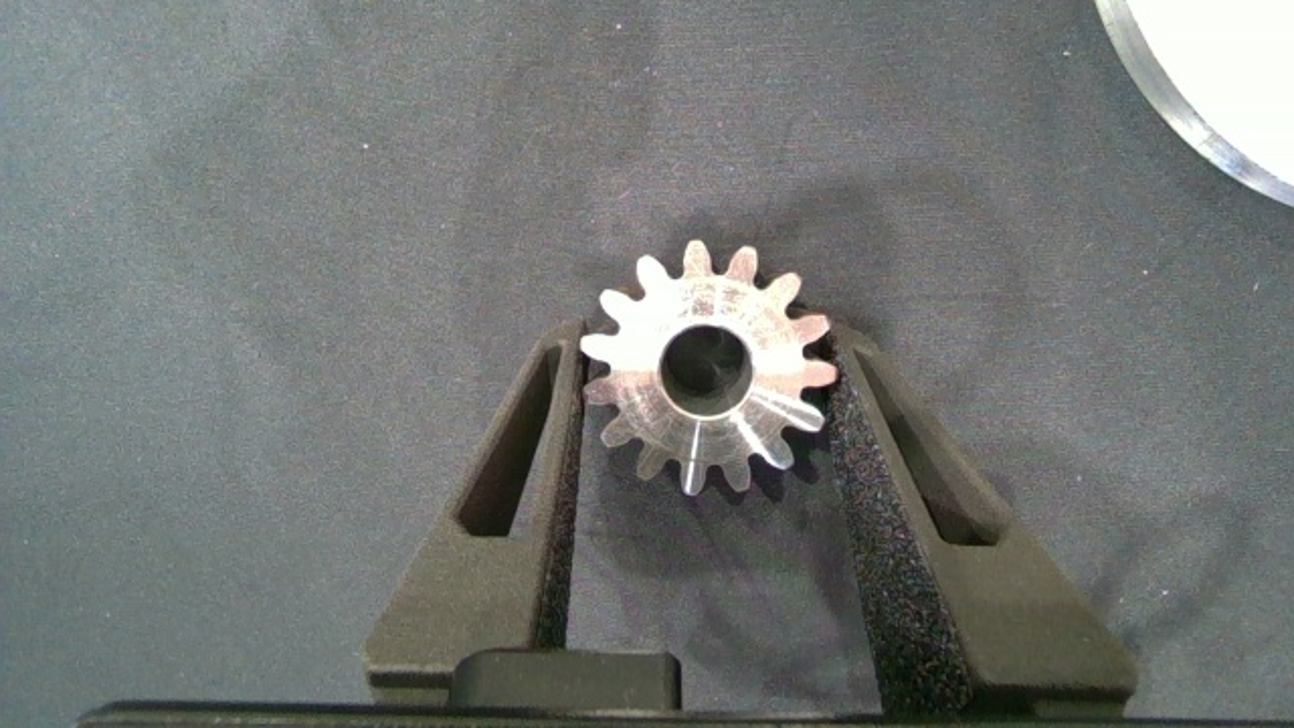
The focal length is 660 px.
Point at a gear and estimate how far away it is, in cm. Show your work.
Pixel: (708, 381)
Edges: (698, 241), (717, 464)
Size in the image = sqrt((717 - 698)^2 + (464 - 241)^2) = 224 px
Physical size: about 3.7 cm
Depth = focal length * physical size / size in the image = 660 * 3.7 / 224 = 10.9 cm
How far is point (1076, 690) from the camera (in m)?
0.062
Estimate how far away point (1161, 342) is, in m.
0.128
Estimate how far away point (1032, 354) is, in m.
0.129
